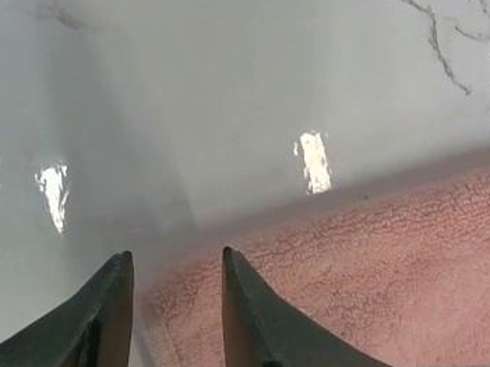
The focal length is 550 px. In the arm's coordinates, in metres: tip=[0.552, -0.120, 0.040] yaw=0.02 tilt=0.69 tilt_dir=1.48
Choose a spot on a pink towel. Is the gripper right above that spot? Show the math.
Pink towel: at (487, 267)
Spot straight below the gripper: (169, 241)
Gap right in the picture ≈ 0.102 m
Gap up in the picture ≈ -0.010 m
Picture right, in the arm's axes = (cos(yaw), sin(yaw)) = (cos(0.02), sin(0.02)) = (1.000, 0.020)
Picture up, in the arm's axes = (-sin(yaw), cos(yaw)) = (-0.020, 1.000)
Move = gap right · picture right + gap up · picture up = 0.102 · (1.000, 0.020) + (-0.010) · (-0.020, 1.000) = (0.102, -0.008) m
Goal = tip + move = (0.552, -0.120) + (0.102, -0.008) = (0.654, -0.128) m
Length of the move = √(0.102² + (-0.008)²) = 0.102 m
Lined up (within 0.02 m)? 0.102 ≥ 0.02, so no
